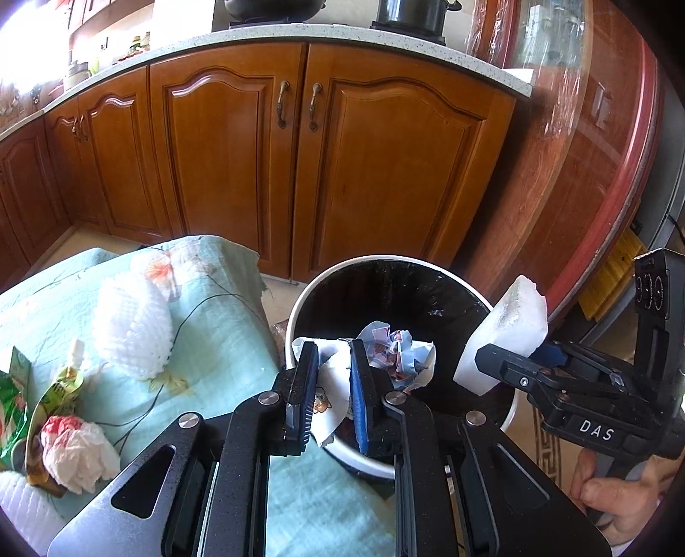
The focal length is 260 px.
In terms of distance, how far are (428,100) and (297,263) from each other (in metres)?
0.581

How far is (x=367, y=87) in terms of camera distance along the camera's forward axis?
1.409ft

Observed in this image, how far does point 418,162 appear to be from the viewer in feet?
1.712

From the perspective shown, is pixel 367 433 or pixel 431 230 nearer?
pixel 367 433

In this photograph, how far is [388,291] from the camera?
0.275m

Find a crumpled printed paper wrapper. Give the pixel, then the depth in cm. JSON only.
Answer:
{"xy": [397, 351], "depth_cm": 12.6}

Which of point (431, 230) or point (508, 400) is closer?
point (508, 400)

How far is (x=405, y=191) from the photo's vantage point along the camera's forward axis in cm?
57.9

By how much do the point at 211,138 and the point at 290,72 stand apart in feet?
0.886

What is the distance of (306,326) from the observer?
211 millimetres

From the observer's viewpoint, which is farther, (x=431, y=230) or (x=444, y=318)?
(x=431, y=230)

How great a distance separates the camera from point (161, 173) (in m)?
0.654

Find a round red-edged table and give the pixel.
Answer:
[612,193]

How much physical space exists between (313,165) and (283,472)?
59.5cm

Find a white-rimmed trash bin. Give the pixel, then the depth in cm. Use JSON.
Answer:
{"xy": [296, 312], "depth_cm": 19.7}

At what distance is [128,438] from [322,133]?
0.606 m

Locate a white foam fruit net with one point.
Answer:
[132, 330]

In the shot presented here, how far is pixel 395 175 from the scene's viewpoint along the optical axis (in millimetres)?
557

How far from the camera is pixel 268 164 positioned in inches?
23.39

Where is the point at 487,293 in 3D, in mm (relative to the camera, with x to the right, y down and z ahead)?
(396, 29, 577)

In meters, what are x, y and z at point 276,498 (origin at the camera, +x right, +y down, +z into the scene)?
(-0.032, 0.131, 0.119)

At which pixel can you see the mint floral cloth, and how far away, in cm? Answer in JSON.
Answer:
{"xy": [214, 342], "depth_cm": 19.2}
